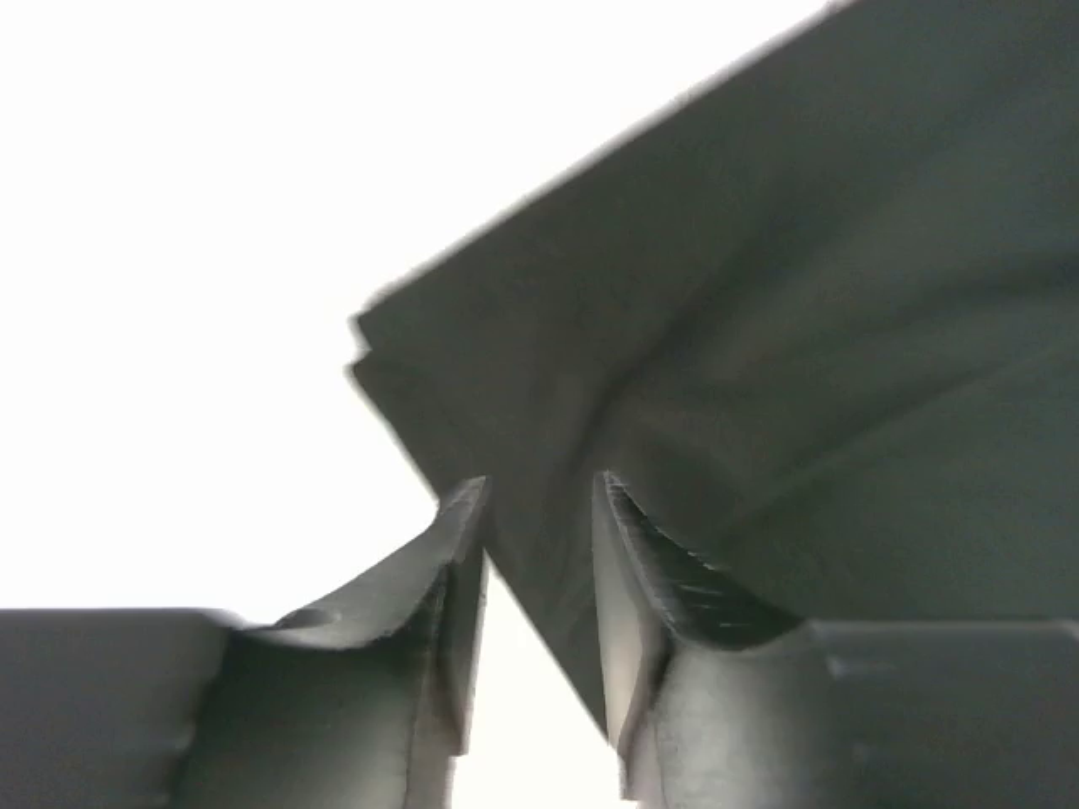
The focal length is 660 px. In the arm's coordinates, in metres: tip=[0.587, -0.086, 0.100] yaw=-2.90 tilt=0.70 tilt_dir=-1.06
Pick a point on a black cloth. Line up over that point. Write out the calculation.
Black cloth: pixel (796, 312)
Where the gripper would land: (590, 420)
Error right in the image ≈ 0.060 m
Error up in the image ≈ 0.036 m
Image right, in the arm's axes = (cos(yaw), sin(yaw)) = (cos(-2.90), sin(-2.90)) = (-0.971, -0.239)
Image up, in the arm's axes = (-sin(yaw), cos(yaw)) = (0.239, -0.971)
Move = error right × image right + error up × image up = 0.060 × (-0.971, -0.239) + 0.036 × (0.239, -0.971) = (-0.050, -0.049) m
Target = tip + move = (0.587, -0.086) + (-0.050, -0.049) = (0.537, -0.135) m
Length of the move = √((-0.050)² + (-0.049)²) = 0.070 m
Lined up before moving (within 0.02 m)? 0.070 ≥ 0.02, so no
